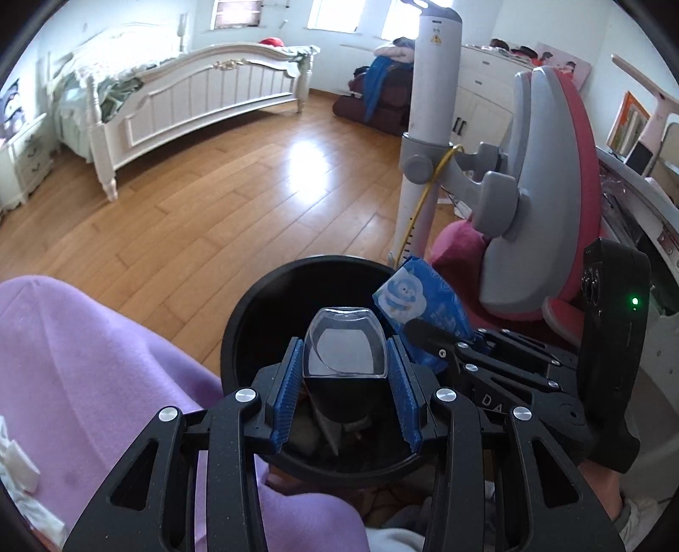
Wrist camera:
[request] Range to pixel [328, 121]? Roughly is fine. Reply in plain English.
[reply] The estimated depth of pixel [328, 121] from the camera is 203 centimeters.
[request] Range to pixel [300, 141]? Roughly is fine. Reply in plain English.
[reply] The estimated depth of pixel [300, 141] from the camera is 162 centimeters.
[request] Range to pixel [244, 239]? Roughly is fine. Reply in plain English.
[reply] The estimated depth of pixel [244, 239] from the camera is 94 centimeters.
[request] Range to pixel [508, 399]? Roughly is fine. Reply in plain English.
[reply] The estimated depth of pixel [508, 399] from the camera is 9 centimeters.
